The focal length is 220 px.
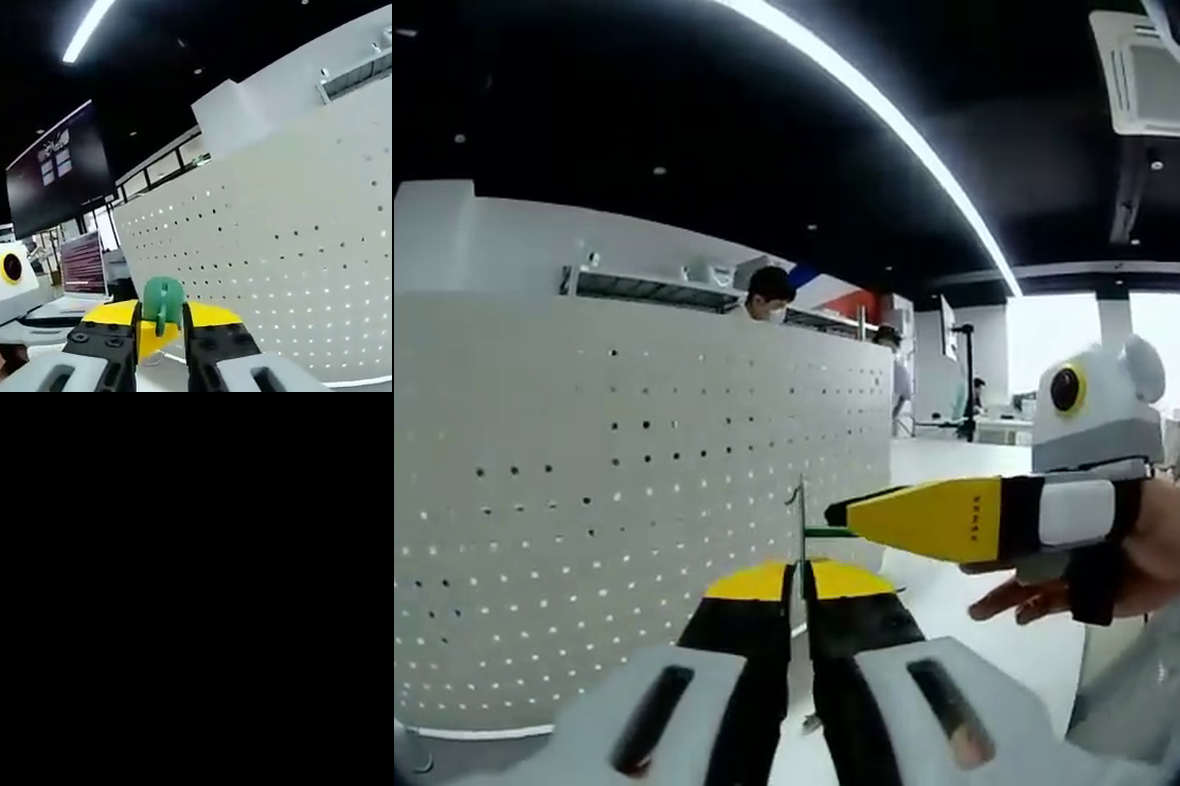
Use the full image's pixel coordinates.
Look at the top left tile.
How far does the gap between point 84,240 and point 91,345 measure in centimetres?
79.5

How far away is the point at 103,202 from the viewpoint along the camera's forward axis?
607 mm

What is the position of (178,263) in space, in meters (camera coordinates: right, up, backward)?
(-0.027, -0.112, -0.363)

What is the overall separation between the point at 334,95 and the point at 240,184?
2.419 metres

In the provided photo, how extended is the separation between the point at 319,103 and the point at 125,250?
2.588 meters

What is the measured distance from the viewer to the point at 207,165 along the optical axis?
302 millimetres

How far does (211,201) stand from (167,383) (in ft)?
1.193

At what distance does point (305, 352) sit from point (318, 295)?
0.098 m

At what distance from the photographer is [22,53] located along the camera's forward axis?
4.339ft

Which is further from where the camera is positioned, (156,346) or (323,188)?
(323,188)

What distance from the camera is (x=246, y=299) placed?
0.287 metres

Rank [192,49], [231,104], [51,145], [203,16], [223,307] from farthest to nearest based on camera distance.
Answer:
1. [231,104]
2. [192,49]
3. [203,16]
4. [51,145]
5. [223,307]

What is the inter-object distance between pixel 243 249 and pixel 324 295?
125 mm

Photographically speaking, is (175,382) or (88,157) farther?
(88,157)

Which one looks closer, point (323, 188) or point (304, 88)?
point (323, 188)

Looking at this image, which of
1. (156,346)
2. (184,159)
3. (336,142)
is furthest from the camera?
(184,159)

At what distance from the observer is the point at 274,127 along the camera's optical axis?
2.541 meters

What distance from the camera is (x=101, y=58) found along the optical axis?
191.1cm

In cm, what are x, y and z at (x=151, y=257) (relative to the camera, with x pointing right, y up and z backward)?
(-8.3, -11.8, -40.8)

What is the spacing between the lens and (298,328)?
0.239 meters

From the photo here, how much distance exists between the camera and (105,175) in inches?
23.90

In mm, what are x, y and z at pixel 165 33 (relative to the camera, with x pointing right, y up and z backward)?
(-235, 1693, -1876)

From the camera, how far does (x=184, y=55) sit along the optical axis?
7.342 ft
